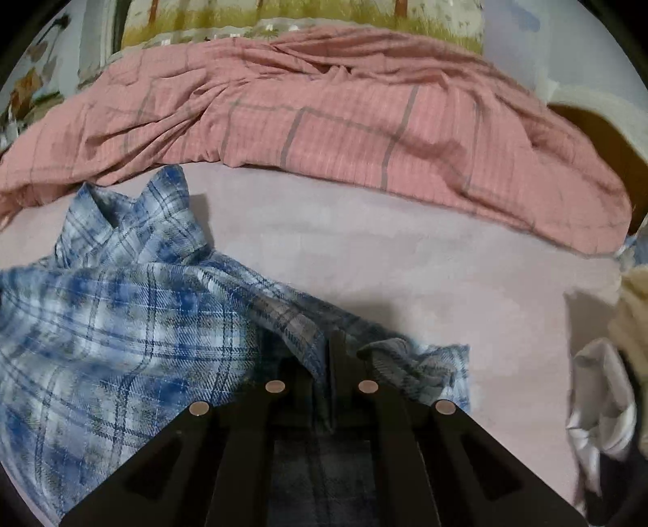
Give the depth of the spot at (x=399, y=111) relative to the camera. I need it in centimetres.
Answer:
23 cm
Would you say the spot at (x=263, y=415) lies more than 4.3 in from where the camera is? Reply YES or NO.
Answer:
NO
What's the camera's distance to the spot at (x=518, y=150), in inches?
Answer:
10 in
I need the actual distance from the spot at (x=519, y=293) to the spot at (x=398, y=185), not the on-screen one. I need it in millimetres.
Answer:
173 mm
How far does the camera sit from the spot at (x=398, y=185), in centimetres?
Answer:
26 cm
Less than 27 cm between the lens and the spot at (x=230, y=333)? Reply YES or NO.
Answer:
YES
